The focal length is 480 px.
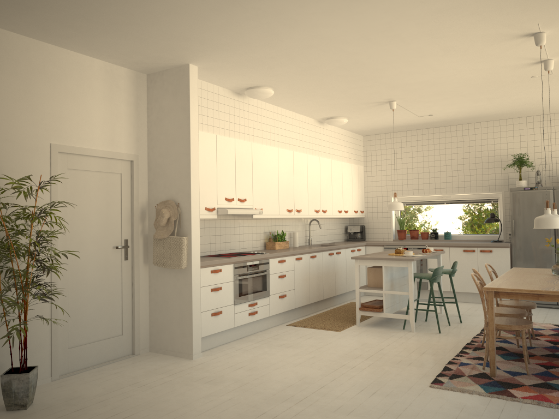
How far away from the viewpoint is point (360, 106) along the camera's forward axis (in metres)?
6.73

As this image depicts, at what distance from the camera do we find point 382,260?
19.3ft

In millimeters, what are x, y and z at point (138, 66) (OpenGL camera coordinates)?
(-1409, 1395, -4832)

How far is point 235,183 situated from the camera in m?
5.78

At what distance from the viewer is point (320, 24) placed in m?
3.89

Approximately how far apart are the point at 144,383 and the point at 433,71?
4187 mm

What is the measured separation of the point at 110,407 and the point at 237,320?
202 centimetres

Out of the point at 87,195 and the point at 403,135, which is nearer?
the point at 87,195

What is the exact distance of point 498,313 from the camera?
4571 mm

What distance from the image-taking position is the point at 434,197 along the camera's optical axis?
850 cm

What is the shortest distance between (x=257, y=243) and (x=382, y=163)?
336 centimetres

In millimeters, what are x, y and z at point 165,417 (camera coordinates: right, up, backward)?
(-779, -1446, -3314)

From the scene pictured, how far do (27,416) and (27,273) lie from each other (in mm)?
1000

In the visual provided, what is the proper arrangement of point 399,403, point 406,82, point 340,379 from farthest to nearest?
point 406,82, point 340,379, point 399,403

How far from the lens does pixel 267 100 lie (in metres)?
6.27

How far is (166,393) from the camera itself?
12.4 feet

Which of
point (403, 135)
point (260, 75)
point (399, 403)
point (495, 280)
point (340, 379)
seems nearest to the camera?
point (399, 403)

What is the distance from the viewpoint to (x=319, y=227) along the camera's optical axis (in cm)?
821

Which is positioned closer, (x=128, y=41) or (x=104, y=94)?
(x=128, y=41)

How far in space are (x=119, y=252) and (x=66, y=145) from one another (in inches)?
45.1

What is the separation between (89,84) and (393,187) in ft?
19.0

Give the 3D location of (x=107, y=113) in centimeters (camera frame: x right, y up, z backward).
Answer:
(-166, 90, -468)

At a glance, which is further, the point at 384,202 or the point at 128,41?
the point at 384,202
